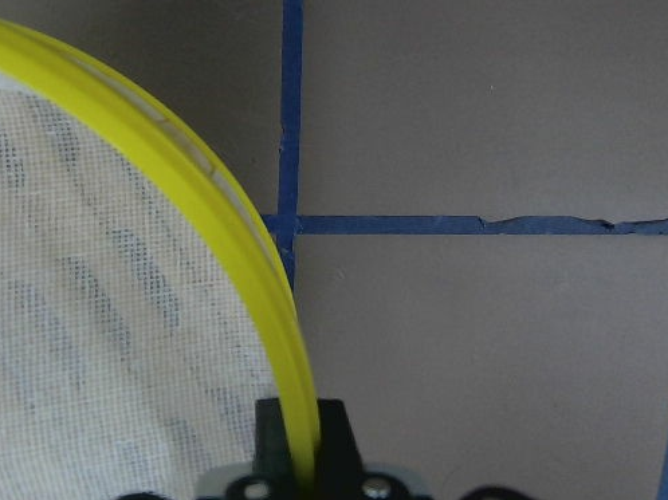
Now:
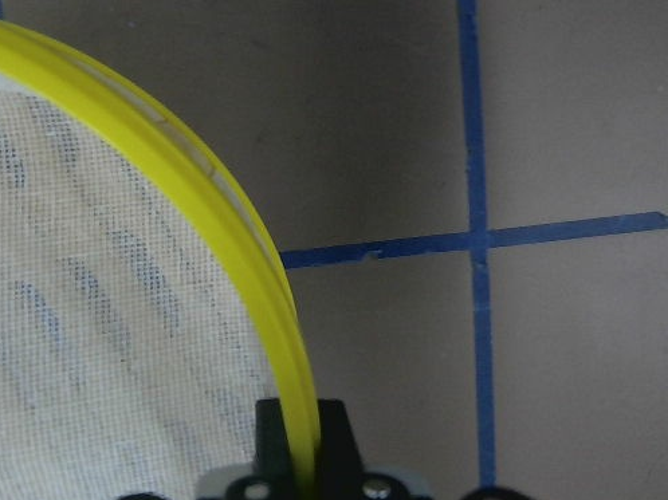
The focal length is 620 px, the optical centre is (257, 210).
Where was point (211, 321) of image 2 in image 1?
moved
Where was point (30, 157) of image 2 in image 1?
moved
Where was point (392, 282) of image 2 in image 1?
hidden
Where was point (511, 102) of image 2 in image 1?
[333, 83]
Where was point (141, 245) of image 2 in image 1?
moved
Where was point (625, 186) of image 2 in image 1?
[446, 187]
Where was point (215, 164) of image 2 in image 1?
moved
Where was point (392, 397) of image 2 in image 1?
hidden
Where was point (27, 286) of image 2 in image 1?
moved
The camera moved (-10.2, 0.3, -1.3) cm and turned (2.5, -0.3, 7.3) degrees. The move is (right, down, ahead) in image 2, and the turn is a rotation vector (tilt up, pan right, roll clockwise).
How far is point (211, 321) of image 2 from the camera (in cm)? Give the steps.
In image 1: it moved, so can't triangulate
Depth: about 15.8 cm
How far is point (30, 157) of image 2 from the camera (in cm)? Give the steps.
In image 1: it moved, so can't triangulate
Depth: about 15.0 cm
